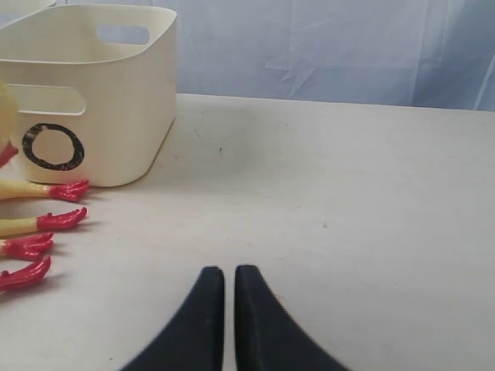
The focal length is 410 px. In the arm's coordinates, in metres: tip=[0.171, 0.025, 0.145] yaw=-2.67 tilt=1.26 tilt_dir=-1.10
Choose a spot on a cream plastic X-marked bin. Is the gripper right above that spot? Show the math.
Cream plastic X-marked bin: at (94, 94)
Going straight down, the gripper lands: below the image
Offset right in the image ≈ -0.119 m
Offset up in the image ≈ 0.269 m
Image right, in the arm's axes = (cos(yaw), sin(yaw)) = (cos(-2.67), sin(-2.67)) = (-0.891, -0.454)
Image up, in the arm's axes = (-sin(yaw), cos(yaw)) = (0.454, -0.891)
Move = offset right * image right + offset up * image up = -0.119 * (-0.891, -0.454) + 0.269 * (0.454, -0.891) = (0.228, -0.186) m
Goal = tip + move = (0.171, 0.025) + (0.228, -0.186) = (0.399, -0.161) m
Distance to move = sqrt(0.228^2 + (-0.186)^2) = 0.294 m
Lined up (within 0.02 m)? 0.294 >= 0.02, so no
